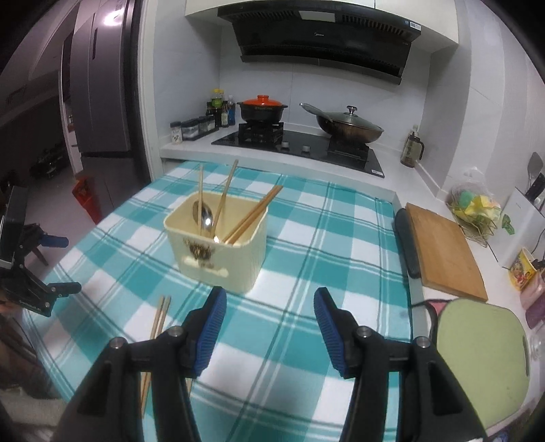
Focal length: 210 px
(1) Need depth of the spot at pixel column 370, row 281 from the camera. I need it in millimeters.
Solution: The spot at pixel column 370, row 281 sits about 396 mm away.
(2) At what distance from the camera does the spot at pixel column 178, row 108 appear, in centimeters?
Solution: The spot at pixel column 178, row 108 sits about 84.0 cm away.
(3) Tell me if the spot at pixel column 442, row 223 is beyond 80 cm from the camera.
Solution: no
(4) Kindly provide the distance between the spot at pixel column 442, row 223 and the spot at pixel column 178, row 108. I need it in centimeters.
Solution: Estimated: 119.2 cm.
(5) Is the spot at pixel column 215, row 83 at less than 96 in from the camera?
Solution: yes
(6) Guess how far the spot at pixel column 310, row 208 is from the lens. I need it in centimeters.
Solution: 58.5 cm from the camera.
